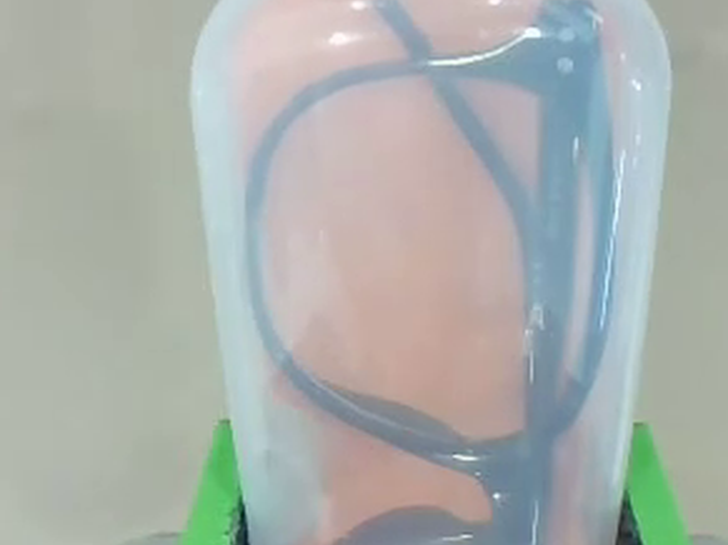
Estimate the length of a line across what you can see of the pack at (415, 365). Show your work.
Real size ≈ 5.6 cm
Edges: (223, 365), (639, 365)
Size in the image = 639 - 223 = 416 px
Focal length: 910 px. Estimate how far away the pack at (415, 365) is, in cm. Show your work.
Depth = focal length * real size / size in the image = 910 * 5.6 / 416 = 12.2 cm
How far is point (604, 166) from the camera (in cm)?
11.2
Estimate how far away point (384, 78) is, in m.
0.108
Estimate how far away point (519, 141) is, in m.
0.110
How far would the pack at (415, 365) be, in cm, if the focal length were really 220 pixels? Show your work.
Depth = focal length * real size / size in the image = 220 * 5.6 / 416 = 3.0 cm
